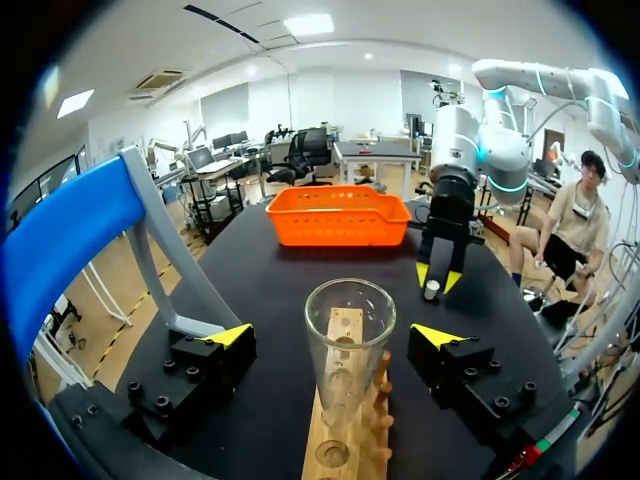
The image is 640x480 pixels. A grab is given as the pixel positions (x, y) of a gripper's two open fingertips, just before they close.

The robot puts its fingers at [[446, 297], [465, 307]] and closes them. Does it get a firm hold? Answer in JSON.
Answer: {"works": false, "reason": "misses"}

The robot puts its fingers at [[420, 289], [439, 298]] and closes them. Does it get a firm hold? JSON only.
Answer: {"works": true}

